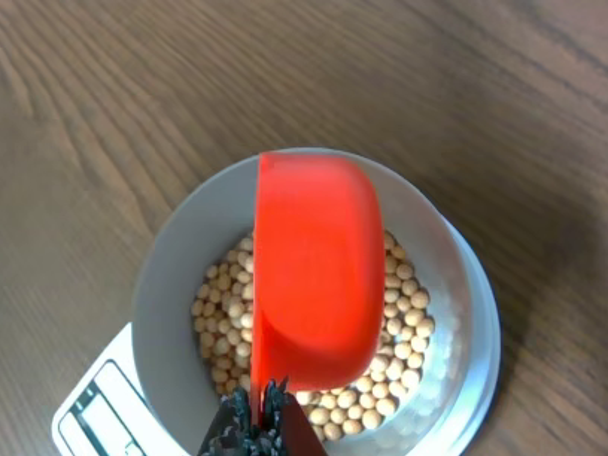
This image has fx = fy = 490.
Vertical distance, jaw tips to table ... 6 inches
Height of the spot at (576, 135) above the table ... 0 inches
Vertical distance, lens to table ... 9 inches
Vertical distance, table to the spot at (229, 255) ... 2 inches
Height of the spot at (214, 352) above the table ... 2 inches
